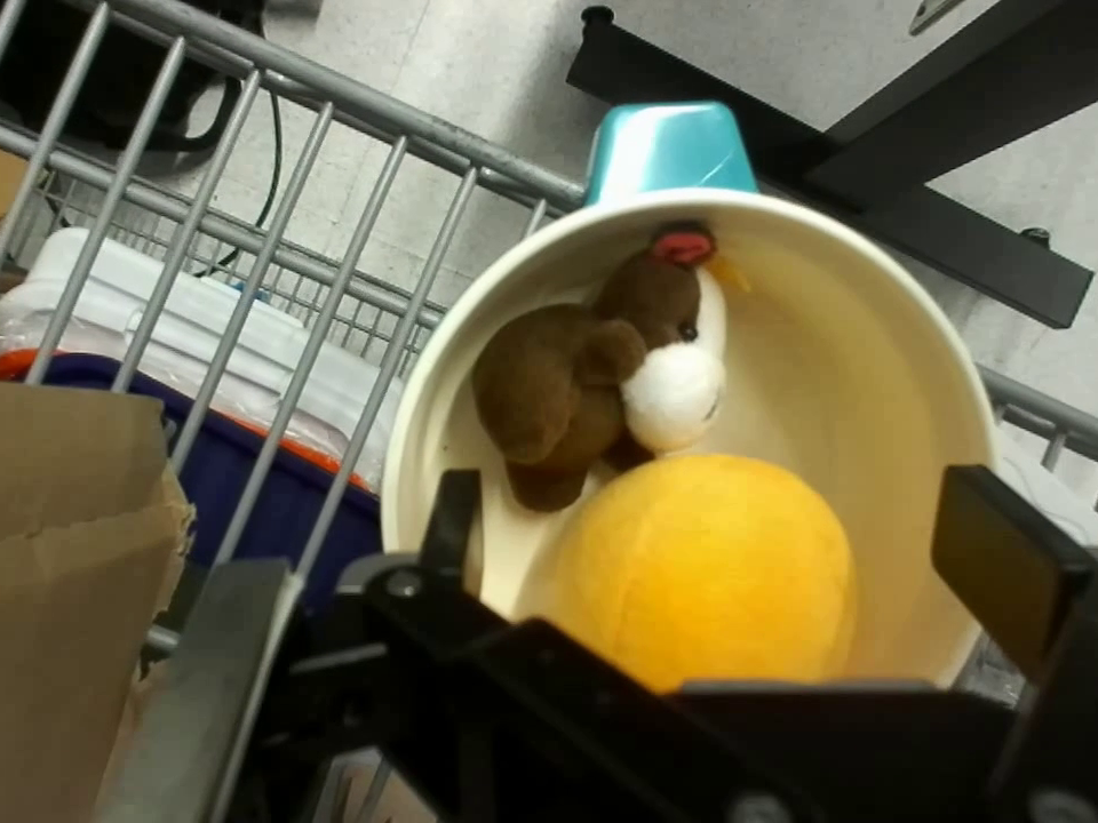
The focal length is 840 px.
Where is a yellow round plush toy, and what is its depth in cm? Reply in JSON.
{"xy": [718, 572], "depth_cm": 16.3}
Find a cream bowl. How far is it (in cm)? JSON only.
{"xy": [861, 344], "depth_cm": 18.3}
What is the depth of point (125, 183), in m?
0.213
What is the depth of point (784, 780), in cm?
7.5
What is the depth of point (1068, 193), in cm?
100.5
